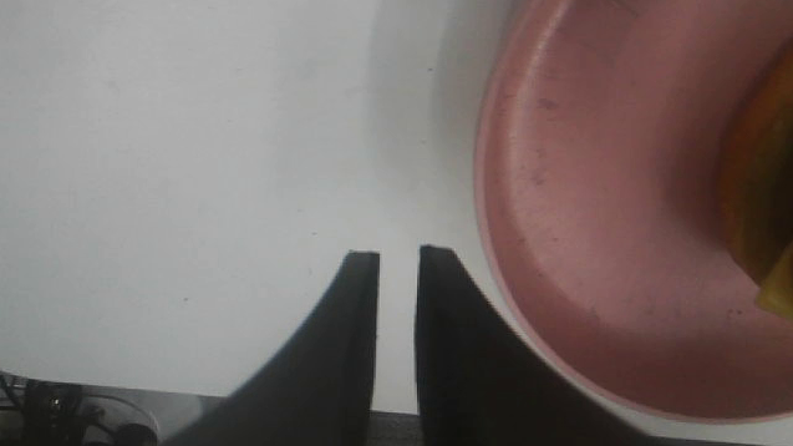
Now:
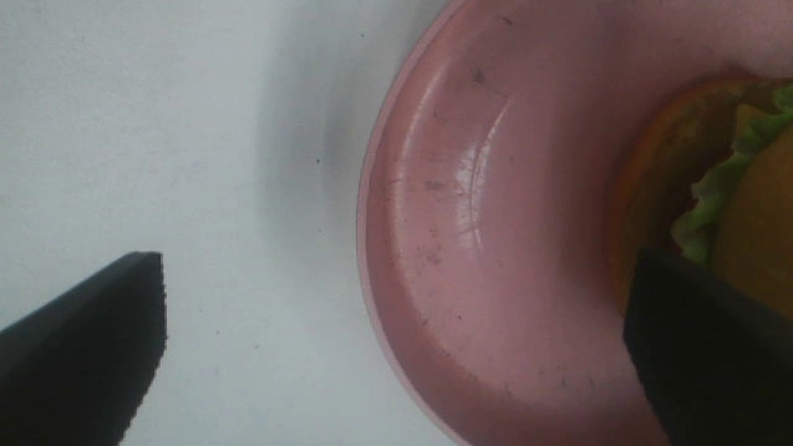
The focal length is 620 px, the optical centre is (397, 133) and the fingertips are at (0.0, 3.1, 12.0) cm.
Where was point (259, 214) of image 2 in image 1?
[366, 120]
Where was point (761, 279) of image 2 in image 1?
out of view
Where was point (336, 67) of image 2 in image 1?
out of view
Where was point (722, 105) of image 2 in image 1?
out of view
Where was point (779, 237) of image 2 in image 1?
out of view
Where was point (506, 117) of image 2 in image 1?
[635, 37]
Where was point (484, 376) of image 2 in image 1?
[573, 297]
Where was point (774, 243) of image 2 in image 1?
out of view
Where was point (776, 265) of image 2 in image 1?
out of view
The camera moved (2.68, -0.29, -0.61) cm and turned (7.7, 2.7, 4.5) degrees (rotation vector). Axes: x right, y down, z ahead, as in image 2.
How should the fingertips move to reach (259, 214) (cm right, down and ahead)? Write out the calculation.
Match in image 1: (366, 120)
Lens distortion: small
Without the rotation = (366, 120) rotated by (-7.7, -2.7, -4.5) degrees = (339, 207)
Shift in x = 339 - 259 = 80 px
Pixels from centre = 339 - 397 = -58 px
Depth = (focal length · move right - pixels from centre · move ahead) / shift = (620 · 2.68 - (-58) · (-0.61)) / 80 = (1661.6 - 35.38) / 80 = 1626.22 / 80 = 20.3 cm
Right of the camera = (x - centre x) · depth / focal length = (259 - 397) · 20.3 / 620 = -4.5 cm
Down from the camera = (y - centre y) · depth / focal length = (214 - 133) · 20.3 / 620 = 2.7 cm
Offset = (right, down, depth) - fingertips = (-4.5, 2.7, 20.3) - (0.0, 3.1, 12.0) = (-4.5, -0.4, 8.3) cm
Between the fingers? no
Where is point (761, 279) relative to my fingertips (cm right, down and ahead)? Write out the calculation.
Match in image 1: out of view, so can't triangulate
Depth ≈ 15.4 cm
Right of the camera = (x - centre x) · depth / focal length = (761 - 397) · 15.4 / 620 = 9.0 cm
Down from the camera = (y - centre y) · depth / focal length = (279 - 133) · 15.4 / 620 = 3.6 cm
Offset = (right, down, depth) - fingertips = (9.0, 3.6, 15.4) - (0.0, 3.1, 12.0) = (9.0, 0.5, 3.4) cm
Between the fingers? no
